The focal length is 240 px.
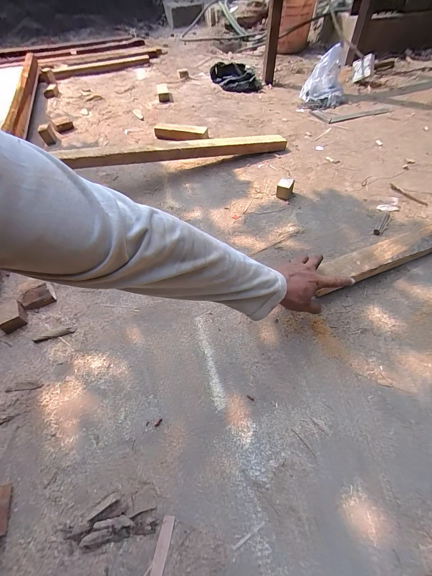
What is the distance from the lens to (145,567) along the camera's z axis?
311 mm

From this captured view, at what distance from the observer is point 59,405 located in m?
0.43

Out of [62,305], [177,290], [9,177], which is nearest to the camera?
[9,177]

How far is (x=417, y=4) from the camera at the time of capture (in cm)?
134.6

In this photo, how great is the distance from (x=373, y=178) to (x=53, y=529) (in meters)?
1.11

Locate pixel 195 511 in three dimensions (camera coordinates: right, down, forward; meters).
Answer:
(-0.029, 0.317, 0.340)

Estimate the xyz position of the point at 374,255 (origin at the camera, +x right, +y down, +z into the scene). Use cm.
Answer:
(35.5, -7.3, 53.9)

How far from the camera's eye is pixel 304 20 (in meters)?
1.55

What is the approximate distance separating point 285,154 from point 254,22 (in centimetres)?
183.3

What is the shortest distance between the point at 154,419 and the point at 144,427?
0.02 meters

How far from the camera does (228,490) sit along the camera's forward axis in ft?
1.16

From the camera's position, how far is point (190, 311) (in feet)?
1.78

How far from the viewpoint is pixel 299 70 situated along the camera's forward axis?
145.2 centimetres

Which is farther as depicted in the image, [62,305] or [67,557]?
[62,305]

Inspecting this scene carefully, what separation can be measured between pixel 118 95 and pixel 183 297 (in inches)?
62.41

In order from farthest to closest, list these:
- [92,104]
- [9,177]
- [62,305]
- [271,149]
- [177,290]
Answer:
[92,104] > [271,149] > [62,305] > [177,290] > [9,177]

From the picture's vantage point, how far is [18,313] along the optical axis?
523 mm

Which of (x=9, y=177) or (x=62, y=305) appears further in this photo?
(x=62, y=305)

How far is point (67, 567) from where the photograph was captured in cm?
31.4

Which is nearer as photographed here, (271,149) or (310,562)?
(310,562)

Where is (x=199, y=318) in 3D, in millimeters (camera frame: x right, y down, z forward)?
(-36, 68, 530)

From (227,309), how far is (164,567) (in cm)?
39.9

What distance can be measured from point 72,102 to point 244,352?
161.6 centimetres
